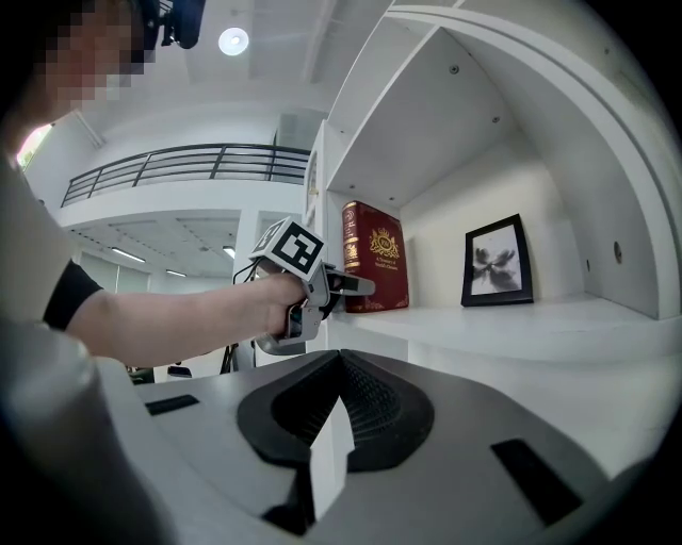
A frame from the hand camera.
Tell me how far into the scene the book located at column 375, row 270 sits, measured from the camera. In cm, please.
32.2 cm
Tell me how far into the scene point column 234, row 171 sits, measured from the camera. In cm, please.
200.2 cm
Tell me how far into the scene point column 373, row 369 sits, measured from the camera. In cm, please.
7.9 cm
